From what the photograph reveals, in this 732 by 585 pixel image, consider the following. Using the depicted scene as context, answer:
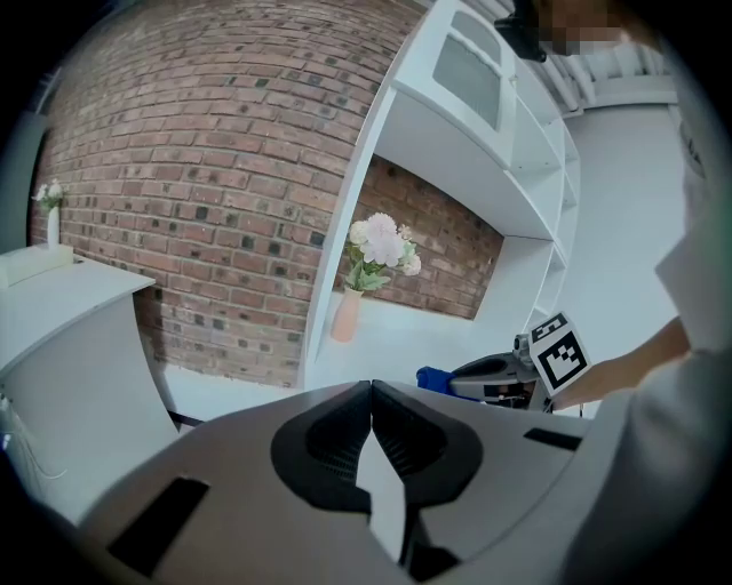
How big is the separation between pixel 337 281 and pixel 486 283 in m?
0.759

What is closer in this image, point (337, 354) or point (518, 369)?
point (518, 369)

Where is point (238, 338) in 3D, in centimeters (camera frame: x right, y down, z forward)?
(-46.8, 16.2, 52.6)

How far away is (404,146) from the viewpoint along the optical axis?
34.6 cm

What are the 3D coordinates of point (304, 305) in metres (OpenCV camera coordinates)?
(-0.216, 0.040, 0.563)

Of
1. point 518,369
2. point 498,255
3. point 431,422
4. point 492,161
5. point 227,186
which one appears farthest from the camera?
point 498,255

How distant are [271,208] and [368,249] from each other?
1.218 feet

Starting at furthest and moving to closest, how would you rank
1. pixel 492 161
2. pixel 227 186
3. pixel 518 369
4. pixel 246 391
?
pixel 246 391, pixel 227 186, pixel 492 161, pixel 518 369

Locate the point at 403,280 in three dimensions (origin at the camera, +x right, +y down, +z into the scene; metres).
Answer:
(0.129, -0.050, 0.648)

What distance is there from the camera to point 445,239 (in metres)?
0.648

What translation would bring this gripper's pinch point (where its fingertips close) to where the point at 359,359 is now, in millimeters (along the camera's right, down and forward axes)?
(-28, 90, 254)

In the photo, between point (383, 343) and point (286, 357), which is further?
point (286, 357)

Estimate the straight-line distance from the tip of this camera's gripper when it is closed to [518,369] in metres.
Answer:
0.215

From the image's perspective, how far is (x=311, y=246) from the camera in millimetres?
511

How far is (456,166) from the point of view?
34.9 centimetres

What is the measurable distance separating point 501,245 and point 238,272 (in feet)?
3.789

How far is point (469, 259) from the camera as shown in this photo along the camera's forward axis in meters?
0.720

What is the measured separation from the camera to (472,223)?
2.182 feet

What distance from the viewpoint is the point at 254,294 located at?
19.72 inches

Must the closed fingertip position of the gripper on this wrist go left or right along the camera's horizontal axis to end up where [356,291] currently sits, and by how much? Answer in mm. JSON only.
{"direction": "left", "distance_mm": 36}

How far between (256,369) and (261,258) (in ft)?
1.432

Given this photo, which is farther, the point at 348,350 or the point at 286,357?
the point at 286,357

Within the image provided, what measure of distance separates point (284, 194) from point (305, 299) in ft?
1.103

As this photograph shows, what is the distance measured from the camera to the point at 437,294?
72.1cm

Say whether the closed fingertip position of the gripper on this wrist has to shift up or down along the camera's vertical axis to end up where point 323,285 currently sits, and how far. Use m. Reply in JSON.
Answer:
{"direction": "up", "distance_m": 0.066}

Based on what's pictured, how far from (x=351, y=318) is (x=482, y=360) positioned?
27.9cm

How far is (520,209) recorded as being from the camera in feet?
1.284
